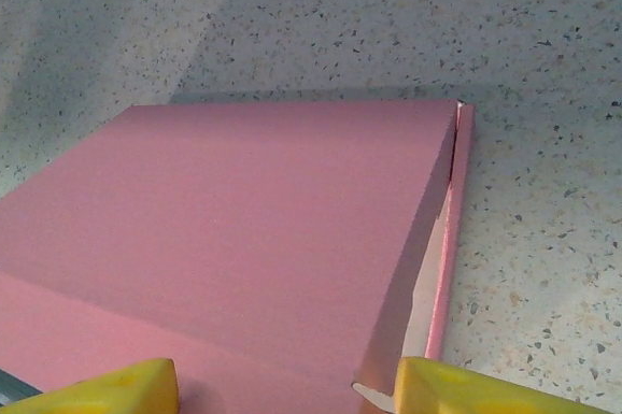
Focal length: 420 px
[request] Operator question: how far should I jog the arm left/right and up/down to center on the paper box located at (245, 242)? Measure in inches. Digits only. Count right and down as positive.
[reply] -0.5, -0.3
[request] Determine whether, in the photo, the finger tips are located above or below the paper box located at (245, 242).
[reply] below
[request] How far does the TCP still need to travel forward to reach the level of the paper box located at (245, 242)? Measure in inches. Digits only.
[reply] 1.9
